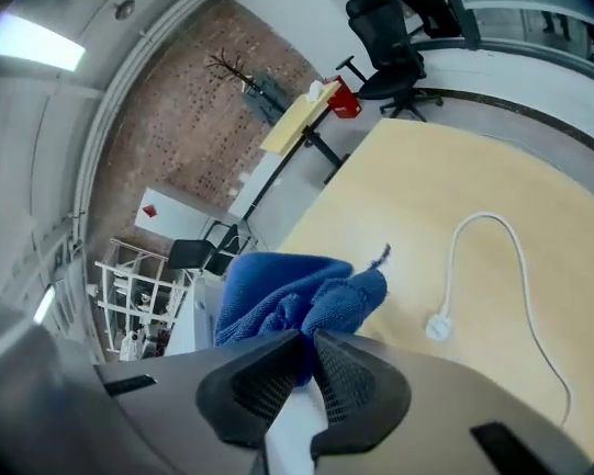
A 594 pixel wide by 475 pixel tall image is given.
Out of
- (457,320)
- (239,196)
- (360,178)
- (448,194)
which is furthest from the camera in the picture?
(239,196)

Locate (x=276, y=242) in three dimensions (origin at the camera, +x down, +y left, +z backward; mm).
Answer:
(64, 250, -1975)

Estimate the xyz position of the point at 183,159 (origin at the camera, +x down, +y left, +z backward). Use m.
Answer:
(-1.117, 1.604, -2.034)

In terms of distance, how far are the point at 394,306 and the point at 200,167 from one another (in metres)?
2.757

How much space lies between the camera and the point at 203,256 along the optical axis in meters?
1.782

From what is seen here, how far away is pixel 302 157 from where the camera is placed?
2.324m

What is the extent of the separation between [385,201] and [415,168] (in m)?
0.098

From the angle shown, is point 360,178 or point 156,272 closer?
point 360,178

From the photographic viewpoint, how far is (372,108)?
1.653 meters

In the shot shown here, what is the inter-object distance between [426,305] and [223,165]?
2.745 meters

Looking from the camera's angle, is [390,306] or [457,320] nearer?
[457,320]

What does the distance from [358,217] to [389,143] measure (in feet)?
0.731

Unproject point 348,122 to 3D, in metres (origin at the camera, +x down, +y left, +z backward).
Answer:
(-1.500, -0.642, -1.872)

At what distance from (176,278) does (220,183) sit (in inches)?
80.75

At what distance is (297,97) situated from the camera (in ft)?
6.580

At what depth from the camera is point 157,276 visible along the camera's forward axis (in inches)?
88.95

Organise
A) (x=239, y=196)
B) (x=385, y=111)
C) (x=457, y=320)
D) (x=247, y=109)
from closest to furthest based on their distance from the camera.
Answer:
1. (x=457, y=320)
2. (x=385, y=111)
3. (x=247, y=109)
4. (x=239, y=196)

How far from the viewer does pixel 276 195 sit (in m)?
2.420

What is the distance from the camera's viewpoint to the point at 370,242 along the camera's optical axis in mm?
312

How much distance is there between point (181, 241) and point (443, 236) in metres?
2.329

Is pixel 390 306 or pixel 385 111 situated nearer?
pixel 390 306

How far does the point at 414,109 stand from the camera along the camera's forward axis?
1.073 m

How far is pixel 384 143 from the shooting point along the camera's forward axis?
1.228 feet
